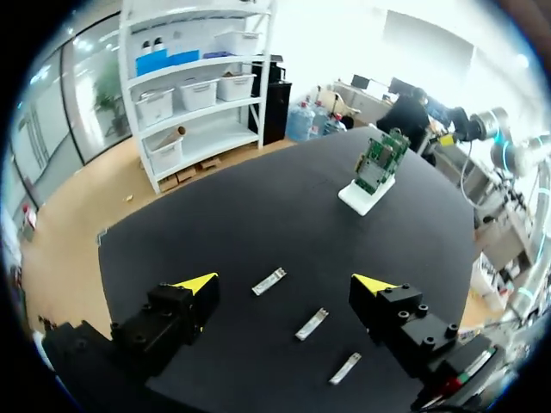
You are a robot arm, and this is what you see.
what's the real distance pixel <432, 153> to pixel <312, 70>
a. 2.04 m
b. 3.85 m
c. 13.75 m
d. 7.27 m
a
what's the real distance pixel <219, 323> to pixel <210, 108>
a. 1.42 m
b. 0.78 m
a
what's the real distance pixel <358, 84> to pixel <269, 138>
a. 1.03 m
b. 1.79 m
b
